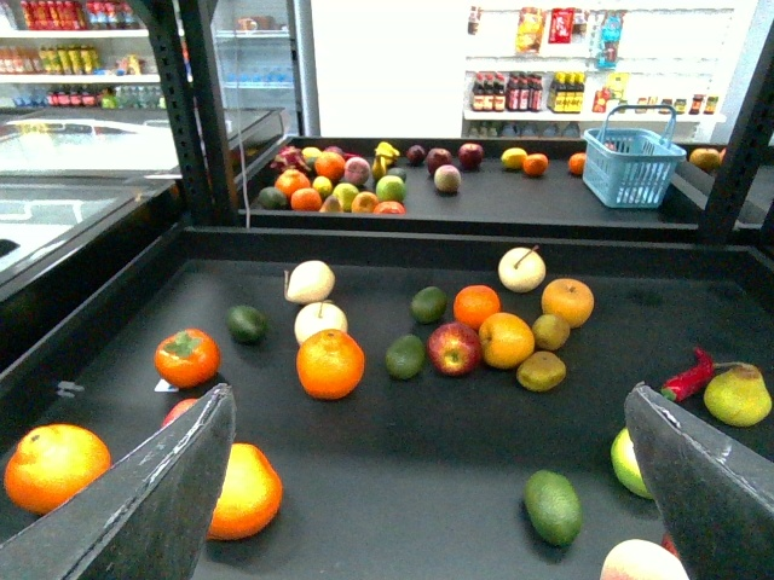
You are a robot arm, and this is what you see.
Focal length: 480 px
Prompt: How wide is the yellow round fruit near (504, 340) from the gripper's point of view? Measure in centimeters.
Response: 8.0 cm

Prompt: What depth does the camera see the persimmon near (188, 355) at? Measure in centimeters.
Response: 67.6 cm

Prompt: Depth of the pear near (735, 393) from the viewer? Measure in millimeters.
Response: 623 mm

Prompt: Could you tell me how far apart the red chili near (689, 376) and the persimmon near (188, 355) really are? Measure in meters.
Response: 0.720 m

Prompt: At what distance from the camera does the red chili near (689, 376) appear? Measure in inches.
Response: 27.3 in

